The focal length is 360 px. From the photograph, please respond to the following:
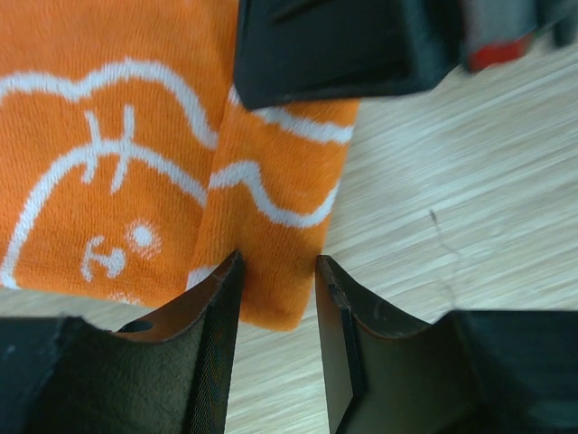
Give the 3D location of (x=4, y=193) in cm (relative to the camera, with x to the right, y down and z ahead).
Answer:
(-11.8, -1.0, 14.4)

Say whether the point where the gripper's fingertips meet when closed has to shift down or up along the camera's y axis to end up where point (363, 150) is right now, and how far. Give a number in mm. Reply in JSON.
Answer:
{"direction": "up", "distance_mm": 48}

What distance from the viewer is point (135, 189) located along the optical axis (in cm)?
14.5

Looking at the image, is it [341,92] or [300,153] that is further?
[300,153]

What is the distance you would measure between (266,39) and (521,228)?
0.480 ft

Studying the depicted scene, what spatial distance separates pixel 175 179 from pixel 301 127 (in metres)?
0.055

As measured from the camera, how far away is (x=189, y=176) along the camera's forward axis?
0.144 m

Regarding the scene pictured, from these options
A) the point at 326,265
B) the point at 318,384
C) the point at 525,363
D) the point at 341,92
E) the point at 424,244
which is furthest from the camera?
the point at 318,384

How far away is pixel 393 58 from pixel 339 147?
61mm

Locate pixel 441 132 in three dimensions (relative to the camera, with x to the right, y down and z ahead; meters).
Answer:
(0.066, -0.038, 0.154)

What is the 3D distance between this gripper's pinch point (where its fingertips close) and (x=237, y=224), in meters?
0.025

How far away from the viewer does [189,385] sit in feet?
0.204

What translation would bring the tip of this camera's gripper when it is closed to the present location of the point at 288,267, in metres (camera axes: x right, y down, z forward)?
(0.003, 0.002, 0.003)

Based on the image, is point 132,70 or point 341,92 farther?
point 132,70

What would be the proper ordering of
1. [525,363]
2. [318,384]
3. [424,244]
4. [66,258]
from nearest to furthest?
[525,363], [66,258], [424,244], [318,384]

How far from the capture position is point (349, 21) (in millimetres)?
83

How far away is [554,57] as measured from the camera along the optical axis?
145 millimetres

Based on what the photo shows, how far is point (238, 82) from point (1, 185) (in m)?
0.108

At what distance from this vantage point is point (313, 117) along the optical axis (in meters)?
0.134

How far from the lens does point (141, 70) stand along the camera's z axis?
13.1cm

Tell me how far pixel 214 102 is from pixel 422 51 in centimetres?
9.0

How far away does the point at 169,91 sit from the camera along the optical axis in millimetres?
133

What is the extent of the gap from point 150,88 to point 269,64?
53mm

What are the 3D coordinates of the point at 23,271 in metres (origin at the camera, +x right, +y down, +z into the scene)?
(-0.113, 0.022, 0.148)

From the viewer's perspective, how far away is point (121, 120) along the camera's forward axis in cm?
13.7

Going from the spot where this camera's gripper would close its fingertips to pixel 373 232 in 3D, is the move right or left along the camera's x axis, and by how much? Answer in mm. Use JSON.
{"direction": "right", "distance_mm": 43}
